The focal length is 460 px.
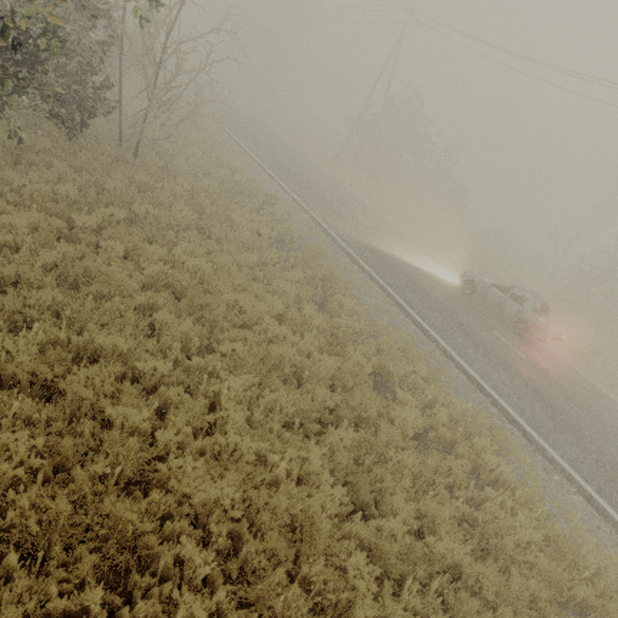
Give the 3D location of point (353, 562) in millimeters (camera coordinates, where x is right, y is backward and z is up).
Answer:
(508, -5094, -2889)

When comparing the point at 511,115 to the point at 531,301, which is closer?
the point at 531,301

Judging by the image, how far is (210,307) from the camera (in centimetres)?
862

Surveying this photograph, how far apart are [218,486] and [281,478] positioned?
123cm

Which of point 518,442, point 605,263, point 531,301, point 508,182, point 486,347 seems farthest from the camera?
point 508,182

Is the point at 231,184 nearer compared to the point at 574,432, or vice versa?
the point at 574,432

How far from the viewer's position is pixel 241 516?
5.34 metres

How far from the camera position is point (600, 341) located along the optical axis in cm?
2260

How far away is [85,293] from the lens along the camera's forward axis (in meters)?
7.65

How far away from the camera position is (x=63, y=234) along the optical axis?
942 cm

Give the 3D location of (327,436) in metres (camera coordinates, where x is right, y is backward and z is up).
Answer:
(0.30, -7.21, -2.03)

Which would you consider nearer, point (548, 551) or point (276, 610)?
point (276, 610)

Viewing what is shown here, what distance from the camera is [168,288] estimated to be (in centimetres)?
961

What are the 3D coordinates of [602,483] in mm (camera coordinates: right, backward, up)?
(6329, -9592, -3765)

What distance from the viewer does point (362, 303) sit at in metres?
13.3

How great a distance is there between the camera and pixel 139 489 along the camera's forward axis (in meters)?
5.34

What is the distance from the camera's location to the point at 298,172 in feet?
84.3

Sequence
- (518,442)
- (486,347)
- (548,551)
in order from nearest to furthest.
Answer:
(548,551), (518,442), (486,347)
